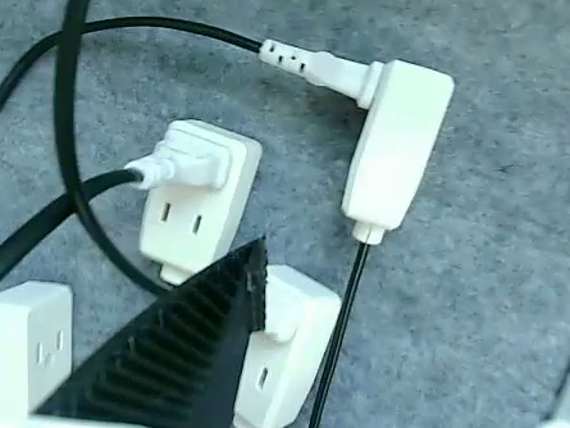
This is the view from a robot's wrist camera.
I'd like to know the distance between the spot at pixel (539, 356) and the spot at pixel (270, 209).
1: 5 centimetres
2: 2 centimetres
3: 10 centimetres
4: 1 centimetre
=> 3
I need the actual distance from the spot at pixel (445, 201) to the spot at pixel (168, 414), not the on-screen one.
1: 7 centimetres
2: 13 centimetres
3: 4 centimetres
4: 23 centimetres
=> 2
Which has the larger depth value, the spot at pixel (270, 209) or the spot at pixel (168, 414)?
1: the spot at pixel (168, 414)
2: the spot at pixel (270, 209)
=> 2
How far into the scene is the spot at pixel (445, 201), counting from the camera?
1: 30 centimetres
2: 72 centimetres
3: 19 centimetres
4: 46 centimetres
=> 3
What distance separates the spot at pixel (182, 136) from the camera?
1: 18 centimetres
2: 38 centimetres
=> 1
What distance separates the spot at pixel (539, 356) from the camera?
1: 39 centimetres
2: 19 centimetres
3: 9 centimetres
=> 2
